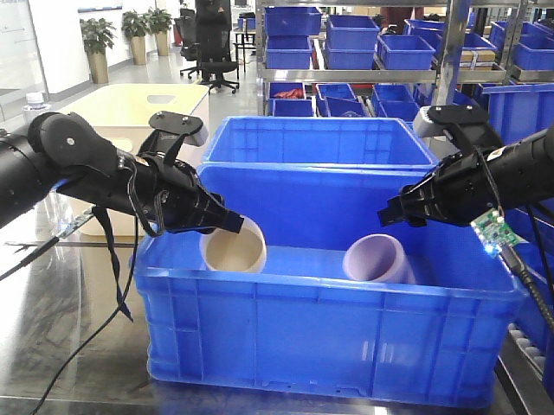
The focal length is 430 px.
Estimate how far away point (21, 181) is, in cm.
29.8
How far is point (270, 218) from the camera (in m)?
0.770
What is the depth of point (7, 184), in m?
0.290
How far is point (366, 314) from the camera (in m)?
0.465
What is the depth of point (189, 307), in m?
0.486
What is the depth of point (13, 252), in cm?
79.9
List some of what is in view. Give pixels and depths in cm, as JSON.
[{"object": "beige plastic cup", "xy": [234, 252], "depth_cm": 60.1}, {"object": "lavender plastic cup", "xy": [368, 255], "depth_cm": 60.6}, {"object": "blue bin behind target", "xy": [238, 139], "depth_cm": 105.3}, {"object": "steel shelf rack", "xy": [458, 16], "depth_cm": 91.2}, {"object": "cream plastic crate", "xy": [122, 111], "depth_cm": 108.3}, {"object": "green circuit board", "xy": [491, 230], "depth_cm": 36.6}]
